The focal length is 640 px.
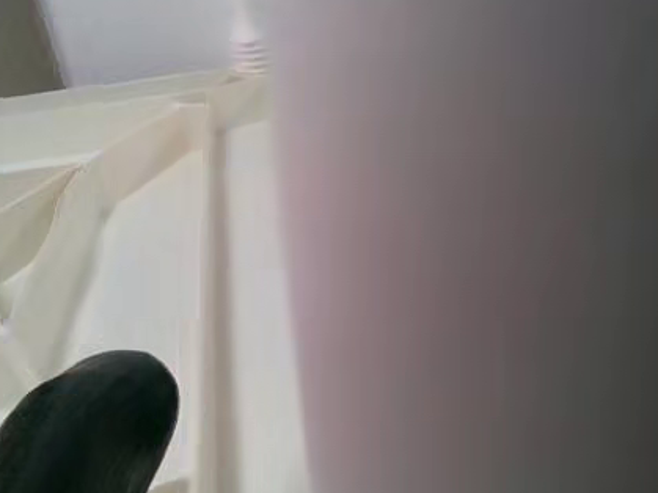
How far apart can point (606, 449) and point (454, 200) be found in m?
0.042

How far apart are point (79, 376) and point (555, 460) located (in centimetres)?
6.8

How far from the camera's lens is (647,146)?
0.083m

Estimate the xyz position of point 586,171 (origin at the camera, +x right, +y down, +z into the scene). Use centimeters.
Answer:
(3.3, -1.0, 8.4)

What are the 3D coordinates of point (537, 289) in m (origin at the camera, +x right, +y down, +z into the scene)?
(0.029, 0.006, 0.088)

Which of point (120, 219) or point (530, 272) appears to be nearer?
point (530, 272)

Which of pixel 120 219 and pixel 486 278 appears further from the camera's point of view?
pixel 120 219

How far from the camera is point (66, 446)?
6.6 centimetres

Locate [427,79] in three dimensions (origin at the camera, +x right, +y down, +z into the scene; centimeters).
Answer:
(1.6, -2.7, 10.6)

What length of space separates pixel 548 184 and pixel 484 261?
0.049 ft

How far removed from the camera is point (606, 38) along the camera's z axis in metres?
0.083

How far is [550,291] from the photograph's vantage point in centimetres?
8.7

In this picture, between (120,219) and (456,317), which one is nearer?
(456,317)

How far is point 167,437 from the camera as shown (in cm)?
11.3

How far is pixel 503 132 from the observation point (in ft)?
0.301

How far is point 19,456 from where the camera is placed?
63 mm

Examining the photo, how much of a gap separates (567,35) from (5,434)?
9.9 cm

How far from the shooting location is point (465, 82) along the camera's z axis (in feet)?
0.324

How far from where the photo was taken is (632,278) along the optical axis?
0.274ft

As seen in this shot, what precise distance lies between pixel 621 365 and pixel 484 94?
0.043m

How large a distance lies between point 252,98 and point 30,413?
1.144 ft
